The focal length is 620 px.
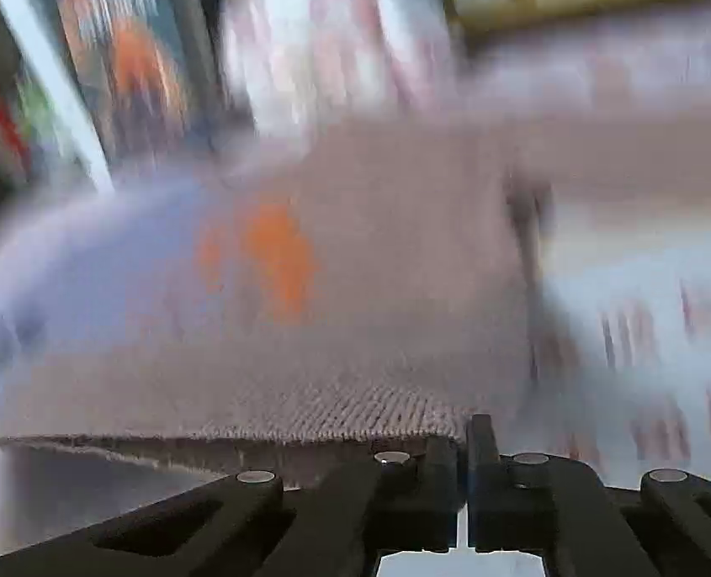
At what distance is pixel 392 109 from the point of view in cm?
52.6

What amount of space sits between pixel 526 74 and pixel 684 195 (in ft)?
0.766

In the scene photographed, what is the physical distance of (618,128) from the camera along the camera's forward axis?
396 mm

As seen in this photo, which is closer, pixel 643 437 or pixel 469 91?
pixel 643 437

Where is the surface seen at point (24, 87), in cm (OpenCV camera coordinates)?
(-45.3, -26.2, 73.3)

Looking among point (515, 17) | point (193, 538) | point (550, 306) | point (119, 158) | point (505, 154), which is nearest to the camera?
point (193, 538)

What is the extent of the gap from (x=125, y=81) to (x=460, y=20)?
1.160 feet

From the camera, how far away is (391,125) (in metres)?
0.497

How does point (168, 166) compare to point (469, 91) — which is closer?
point (469, 91)

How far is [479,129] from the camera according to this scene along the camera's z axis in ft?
1.472

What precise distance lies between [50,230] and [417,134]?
1.376ft

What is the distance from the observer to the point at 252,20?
544 millimetres

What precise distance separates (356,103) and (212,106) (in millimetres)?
157

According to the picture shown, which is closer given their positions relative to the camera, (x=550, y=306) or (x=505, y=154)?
(x=550, y=306)

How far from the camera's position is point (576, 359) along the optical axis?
267mm

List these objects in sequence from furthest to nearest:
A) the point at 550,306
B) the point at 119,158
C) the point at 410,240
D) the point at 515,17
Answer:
the point at 119,158
the point at 515,17
the point at 410,240
the point at 550,306

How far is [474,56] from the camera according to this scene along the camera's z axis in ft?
1.881

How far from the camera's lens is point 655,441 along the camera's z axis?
22.1cm

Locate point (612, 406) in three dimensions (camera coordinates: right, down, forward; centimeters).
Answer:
(10.5, 4.9, 24.1)

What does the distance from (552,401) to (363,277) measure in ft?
0.423

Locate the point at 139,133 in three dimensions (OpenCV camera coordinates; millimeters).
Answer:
(-237, -164, 639)

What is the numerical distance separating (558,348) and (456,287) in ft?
0.190

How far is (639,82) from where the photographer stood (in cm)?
43.7
